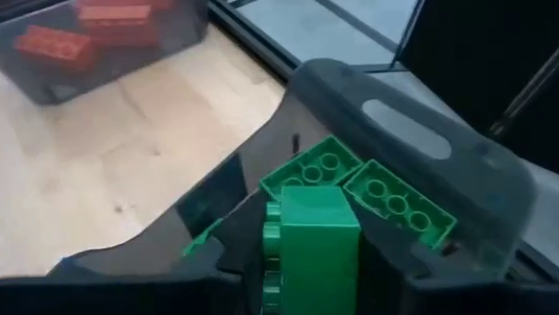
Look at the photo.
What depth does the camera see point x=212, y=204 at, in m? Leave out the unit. 0.203
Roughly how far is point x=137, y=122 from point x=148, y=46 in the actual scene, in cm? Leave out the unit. 7.7
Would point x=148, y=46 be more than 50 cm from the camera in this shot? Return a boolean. false
